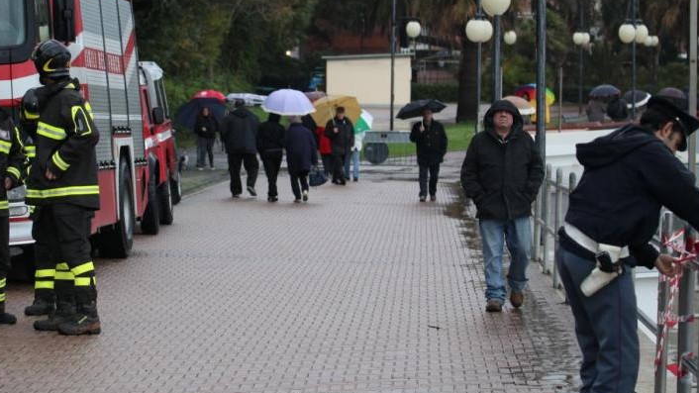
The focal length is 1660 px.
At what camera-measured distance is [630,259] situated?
25.3 ft

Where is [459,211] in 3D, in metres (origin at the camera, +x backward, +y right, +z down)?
(-28.00, 1.84, 0.25)

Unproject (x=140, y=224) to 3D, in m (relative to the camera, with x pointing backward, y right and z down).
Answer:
(-21.82, -2.76, 0.37)

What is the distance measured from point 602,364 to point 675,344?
3.19 ft

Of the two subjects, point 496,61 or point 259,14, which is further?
point 259,14

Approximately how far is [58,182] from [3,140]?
2.89ft

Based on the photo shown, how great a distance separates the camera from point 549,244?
17.6 metres

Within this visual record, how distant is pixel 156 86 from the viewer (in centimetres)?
2492

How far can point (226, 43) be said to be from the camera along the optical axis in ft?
217

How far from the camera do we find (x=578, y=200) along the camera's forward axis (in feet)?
25.6

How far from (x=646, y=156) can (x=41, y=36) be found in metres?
7.87

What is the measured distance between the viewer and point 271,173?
29.6 m

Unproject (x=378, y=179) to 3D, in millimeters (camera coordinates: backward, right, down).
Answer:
(-38874, 677, -394)

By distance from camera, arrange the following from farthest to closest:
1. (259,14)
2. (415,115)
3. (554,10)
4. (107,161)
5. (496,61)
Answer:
1. (554,10)
2. (259,14)
3. (415,115)
4. (496,61)
5. (107,161)

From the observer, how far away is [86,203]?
11968 millimetres

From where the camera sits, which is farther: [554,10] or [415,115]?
[554,10]

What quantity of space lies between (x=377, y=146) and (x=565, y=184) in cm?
2674

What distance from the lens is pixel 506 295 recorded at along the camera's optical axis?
14385 mm

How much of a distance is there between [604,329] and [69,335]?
531 centimetres

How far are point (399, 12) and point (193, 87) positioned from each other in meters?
20.5

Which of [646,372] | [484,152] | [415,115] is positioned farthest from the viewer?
[415,115]

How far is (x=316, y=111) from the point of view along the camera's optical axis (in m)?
40.1
